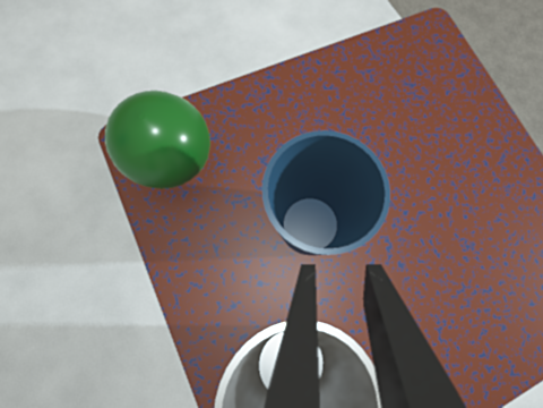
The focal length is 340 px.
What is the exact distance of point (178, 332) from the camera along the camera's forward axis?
0.840 ft

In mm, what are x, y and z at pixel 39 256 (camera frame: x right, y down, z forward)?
(-170, 39, 273)

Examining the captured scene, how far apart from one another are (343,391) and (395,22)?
32.6 centimetres

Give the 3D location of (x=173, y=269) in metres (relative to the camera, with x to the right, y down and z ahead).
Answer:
(-0.073, 0.049, 0.268)

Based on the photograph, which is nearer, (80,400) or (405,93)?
(80,400)

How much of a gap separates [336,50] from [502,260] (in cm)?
23.7

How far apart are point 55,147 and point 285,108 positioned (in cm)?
18.9

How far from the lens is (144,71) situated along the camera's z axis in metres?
0.31

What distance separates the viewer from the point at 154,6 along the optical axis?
0.33 metres

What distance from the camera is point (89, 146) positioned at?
0.29 meters

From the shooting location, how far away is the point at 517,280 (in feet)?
0.85

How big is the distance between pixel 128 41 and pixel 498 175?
0.35 meters

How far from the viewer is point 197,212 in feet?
0.91

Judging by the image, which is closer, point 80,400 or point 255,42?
point 80,400

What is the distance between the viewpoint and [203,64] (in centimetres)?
31.4

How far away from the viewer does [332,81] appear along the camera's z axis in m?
0.31

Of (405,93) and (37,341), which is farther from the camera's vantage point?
(405,93)
